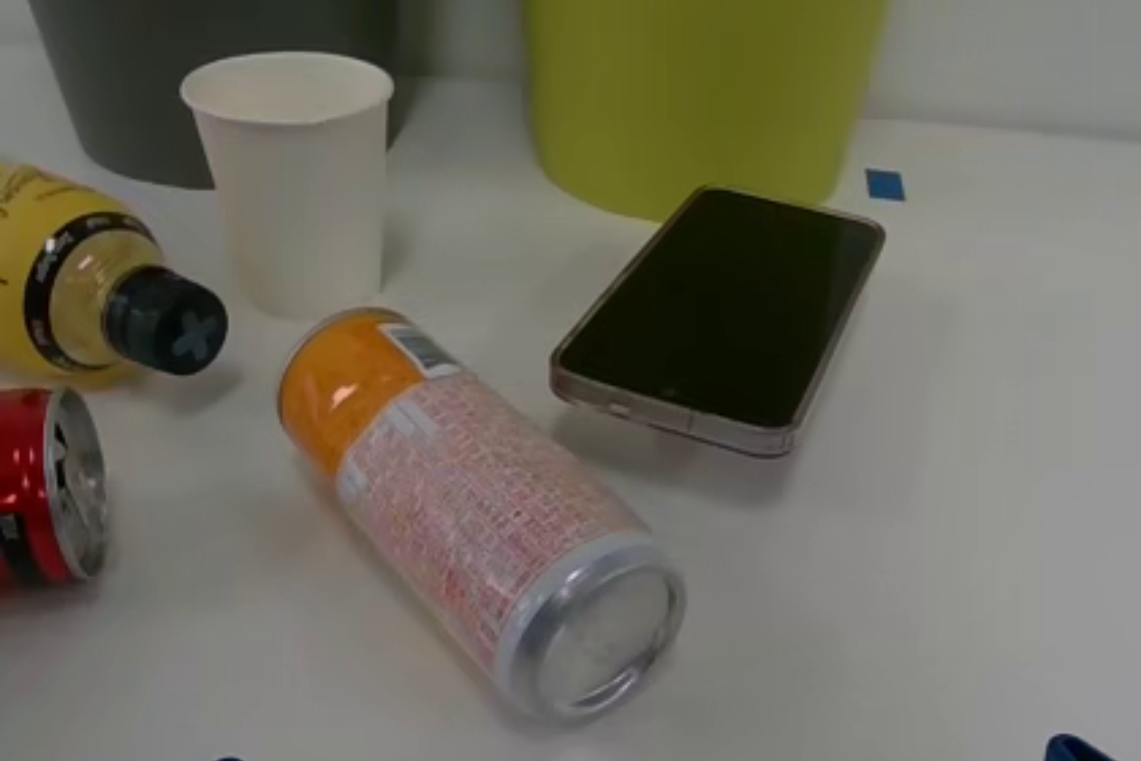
With pixel x increasing to the right, is the white cup's x-coordinate minus the image centre's x negative or positive? Answer: Negative
Does the left half of the photo contain less or more of the white cup than the right half? Answer: More
